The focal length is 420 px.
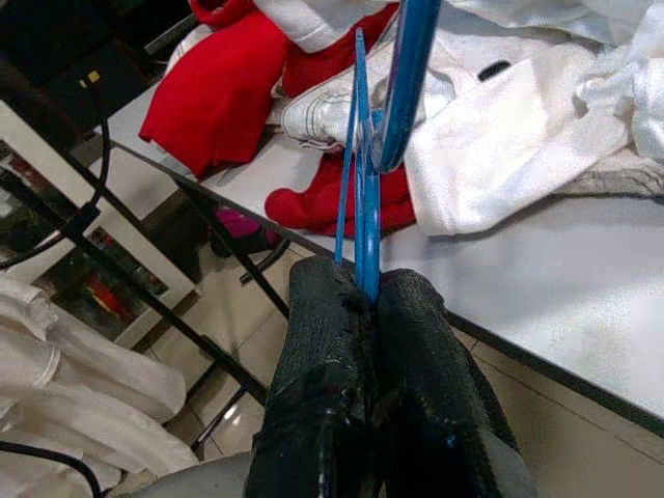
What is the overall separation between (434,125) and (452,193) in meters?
0.042

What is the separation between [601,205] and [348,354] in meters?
0.227

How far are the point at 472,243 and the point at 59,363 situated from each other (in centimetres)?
86.7

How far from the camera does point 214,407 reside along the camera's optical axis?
1.196 m

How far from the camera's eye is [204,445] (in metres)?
1.128

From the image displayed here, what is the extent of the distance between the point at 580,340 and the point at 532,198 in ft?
0.243

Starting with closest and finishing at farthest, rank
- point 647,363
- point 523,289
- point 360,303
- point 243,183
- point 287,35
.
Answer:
point 360,303 → point 647,363 → point 523,289 → point 287,35 → point 243,183

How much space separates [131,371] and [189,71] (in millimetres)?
729

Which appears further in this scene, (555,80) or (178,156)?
(178,156)

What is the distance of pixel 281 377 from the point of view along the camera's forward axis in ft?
0.205

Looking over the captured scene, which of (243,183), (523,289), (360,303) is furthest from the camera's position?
(243,183)

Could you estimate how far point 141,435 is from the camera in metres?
0.972

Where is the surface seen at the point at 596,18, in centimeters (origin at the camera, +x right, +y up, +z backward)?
(14.7, 12.7, -22.6)

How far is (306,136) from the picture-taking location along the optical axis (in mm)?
311

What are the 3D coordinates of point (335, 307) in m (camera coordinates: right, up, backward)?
(0.001, -0.011, -0.073)

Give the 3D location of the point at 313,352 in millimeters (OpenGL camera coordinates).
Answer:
(-3, -16, -63)

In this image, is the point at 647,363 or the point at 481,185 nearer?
the point at 647,363

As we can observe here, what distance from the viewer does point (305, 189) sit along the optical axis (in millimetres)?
359

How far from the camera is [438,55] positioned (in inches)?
10.64

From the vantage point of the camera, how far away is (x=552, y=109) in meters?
0.229

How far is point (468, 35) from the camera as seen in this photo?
26.4 cm

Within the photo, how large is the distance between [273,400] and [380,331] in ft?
0.082
